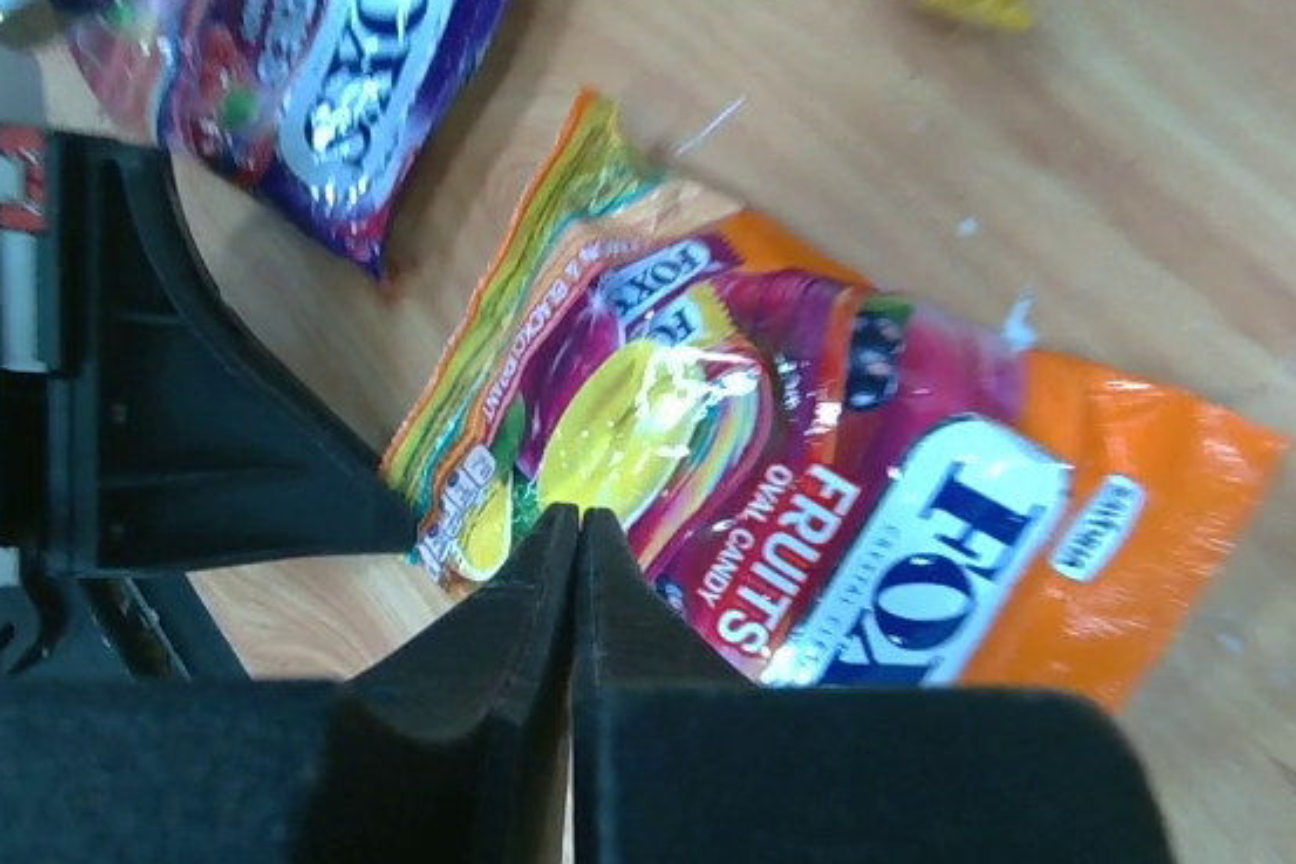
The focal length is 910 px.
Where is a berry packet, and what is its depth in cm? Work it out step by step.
Position in the image: (872, 492)
Opposite edges: (468, 313), (1156, 656)
Span in pixels = sqrt((1156 - 468)^2 + (656 - 313)^2) = 769 px
Physical span ≈ 17.4 cm
Depth = focal length * physical span / span in pixels = 910 * 17.4 / 769 = 20.6 cm
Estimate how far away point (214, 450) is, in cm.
22.6
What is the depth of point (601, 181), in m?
0.222
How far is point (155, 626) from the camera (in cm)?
29.9
